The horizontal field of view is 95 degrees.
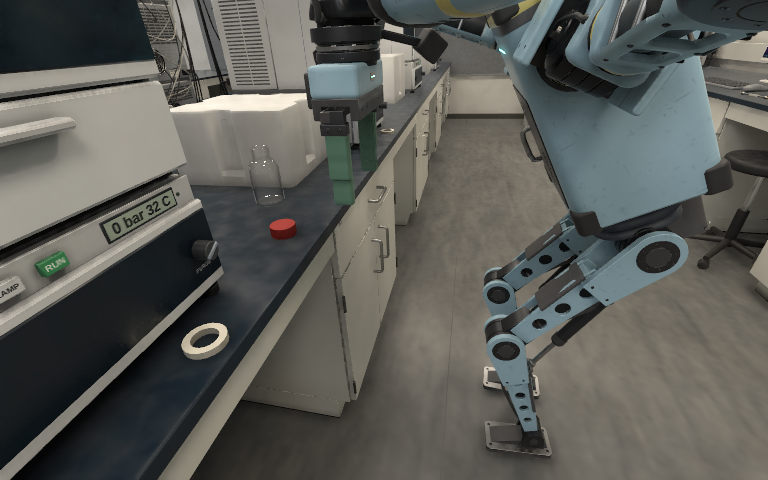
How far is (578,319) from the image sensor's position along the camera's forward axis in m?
0.859

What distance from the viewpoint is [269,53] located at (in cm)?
115.2

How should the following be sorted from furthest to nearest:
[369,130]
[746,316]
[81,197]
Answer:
1. [746,316]
2. [369,130]
3. [81,197]

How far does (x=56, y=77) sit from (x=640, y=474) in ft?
4.983

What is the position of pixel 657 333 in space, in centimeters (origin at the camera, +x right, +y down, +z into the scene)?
(116.5, 39.8, 151.1)

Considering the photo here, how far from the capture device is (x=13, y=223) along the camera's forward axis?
0.294m

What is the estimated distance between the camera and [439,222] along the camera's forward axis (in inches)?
97.99

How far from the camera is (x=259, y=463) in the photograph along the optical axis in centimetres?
111.2

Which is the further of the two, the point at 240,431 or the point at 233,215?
the point at 240,431

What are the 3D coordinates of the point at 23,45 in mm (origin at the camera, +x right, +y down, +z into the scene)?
(-296, -160, 291)

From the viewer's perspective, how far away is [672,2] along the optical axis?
0.238 m

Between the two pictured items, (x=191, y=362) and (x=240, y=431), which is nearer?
(x=191, y=362)

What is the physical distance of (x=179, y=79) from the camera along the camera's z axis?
5.671ft

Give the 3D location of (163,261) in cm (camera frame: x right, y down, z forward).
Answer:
(-27.7, 2.7, 44.5)

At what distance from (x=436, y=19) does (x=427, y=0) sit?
29 mm

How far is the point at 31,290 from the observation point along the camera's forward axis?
0.317 m

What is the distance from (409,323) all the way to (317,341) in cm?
65.5

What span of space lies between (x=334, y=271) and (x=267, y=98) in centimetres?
56.3

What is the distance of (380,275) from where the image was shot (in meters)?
1.408

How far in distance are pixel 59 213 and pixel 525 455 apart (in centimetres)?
127.3

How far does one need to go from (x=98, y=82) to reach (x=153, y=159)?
0.092 m

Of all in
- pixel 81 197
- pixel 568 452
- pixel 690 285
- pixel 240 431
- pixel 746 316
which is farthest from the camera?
pixel 690 285

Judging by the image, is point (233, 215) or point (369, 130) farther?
point (233, 215)
